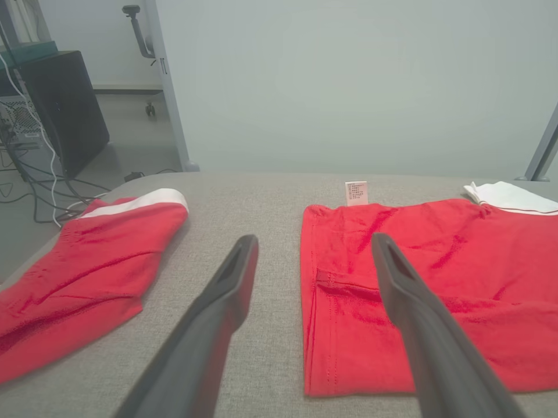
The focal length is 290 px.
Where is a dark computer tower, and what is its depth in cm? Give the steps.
Position in the image: (55, 82)
Opposite edges: (24, 62), (62, 173)
Apparent span = √((62 - 24)² + (173 - 62)²) = 117 px
Actual span ≈ 42.8 cm
Depth = focal length · actual span / apparent span = 290 · 42.8 / 117 = 106.1 cm
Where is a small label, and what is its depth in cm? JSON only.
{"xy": [357, 198], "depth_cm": 36.3}
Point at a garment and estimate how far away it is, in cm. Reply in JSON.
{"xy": [73, 298], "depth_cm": 22.1}
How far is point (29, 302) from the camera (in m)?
0.226
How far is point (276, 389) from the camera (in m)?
0.205
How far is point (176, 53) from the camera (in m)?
0.659
